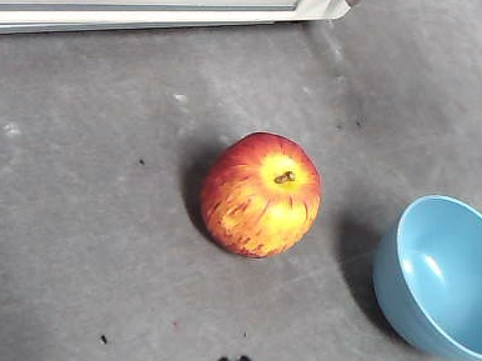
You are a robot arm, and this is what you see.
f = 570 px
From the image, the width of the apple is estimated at 7.8 cm.
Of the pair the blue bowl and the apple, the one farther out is the blue bowl.
